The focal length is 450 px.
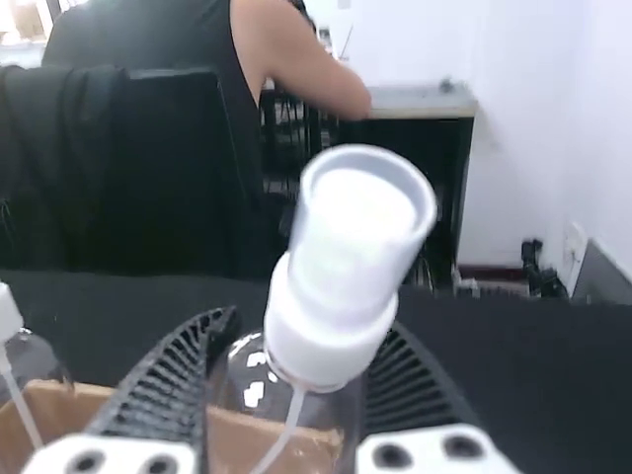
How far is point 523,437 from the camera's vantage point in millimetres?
222

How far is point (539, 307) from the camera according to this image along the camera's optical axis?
0.979 ft

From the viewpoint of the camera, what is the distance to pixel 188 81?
473 millimetres

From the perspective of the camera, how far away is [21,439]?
0.180 meters

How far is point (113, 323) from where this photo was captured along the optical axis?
13.25 inches

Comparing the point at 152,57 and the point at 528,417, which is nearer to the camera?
the point at 528,417

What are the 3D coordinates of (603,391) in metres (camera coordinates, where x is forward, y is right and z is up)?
(0.240, 0.159, -0.085)

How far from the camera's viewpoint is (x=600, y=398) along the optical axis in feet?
0.777

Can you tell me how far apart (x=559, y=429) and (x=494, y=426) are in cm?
3.1

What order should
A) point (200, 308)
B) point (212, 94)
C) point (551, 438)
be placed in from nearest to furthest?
point (551, 438), point (200, 308), point (212, 94)

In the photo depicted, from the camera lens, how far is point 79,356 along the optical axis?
1.014 ft

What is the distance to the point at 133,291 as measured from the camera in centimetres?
36.8

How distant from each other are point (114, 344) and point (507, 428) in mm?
254

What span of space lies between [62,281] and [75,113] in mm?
178

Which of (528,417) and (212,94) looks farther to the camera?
(212,94)

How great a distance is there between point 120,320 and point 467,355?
0.810 feet

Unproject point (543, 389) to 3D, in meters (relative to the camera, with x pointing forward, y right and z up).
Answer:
(0.244, 0.128, -0.085)

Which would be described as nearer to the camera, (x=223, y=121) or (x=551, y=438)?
(x=551, y=438)

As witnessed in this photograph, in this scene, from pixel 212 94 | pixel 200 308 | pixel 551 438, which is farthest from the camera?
pixel 212 94

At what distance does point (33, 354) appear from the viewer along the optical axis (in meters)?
0.171

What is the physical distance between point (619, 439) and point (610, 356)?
0.186ft

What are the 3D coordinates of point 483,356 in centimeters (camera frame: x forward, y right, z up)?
(26.8, 10.5, -7.4)

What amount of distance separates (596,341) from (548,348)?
30mm
